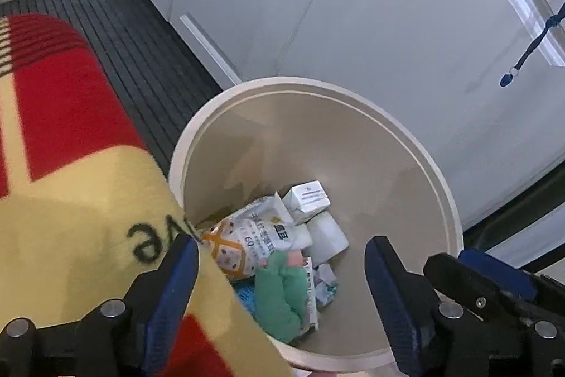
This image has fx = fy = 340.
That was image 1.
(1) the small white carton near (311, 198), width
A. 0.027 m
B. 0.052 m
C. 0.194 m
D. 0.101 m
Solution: B
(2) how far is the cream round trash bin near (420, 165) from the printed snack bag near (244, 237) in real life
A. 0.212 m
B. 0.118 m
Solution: A
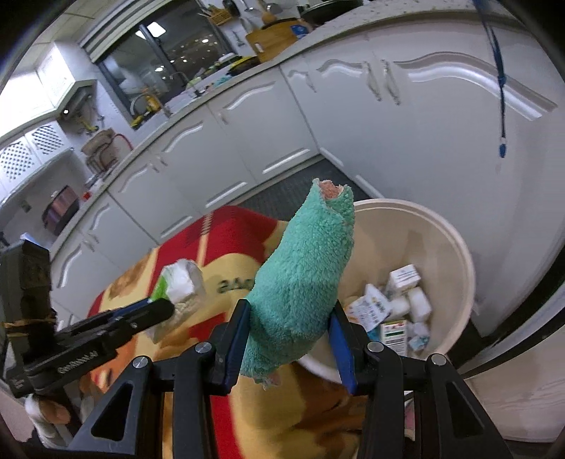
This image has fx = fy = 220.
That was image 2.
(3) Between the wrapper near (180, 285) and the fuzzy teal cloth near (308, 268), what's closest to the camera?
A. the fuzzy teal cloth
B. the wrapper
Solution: A
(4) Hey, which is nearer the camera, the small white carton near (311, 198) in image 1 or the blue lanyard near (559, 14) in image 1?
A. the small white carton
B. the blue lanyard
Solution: B
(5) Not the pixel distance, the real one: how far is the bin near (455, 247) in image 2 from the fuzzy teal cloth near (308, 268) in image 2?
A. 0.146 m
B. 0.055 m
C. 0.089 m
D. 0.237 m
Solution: D
